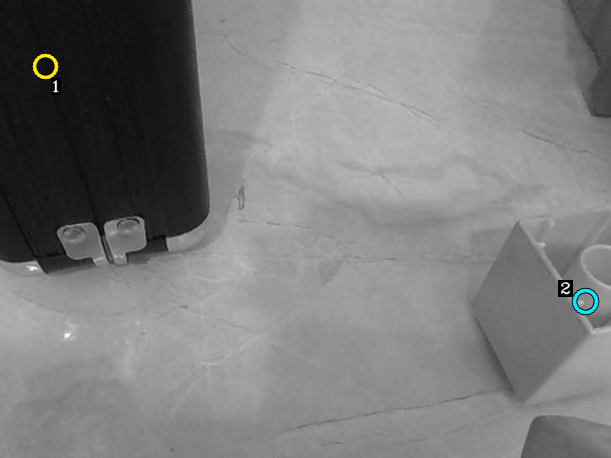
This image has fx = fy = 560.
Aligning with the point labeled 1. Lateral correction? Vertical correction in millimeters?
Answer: left 38, then up 55
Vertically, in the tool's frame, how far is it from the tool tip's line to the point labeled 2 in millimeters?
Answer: up 3
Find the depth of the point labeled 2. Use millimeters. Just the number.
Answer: 128
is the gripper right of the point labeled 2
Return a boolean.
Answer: False
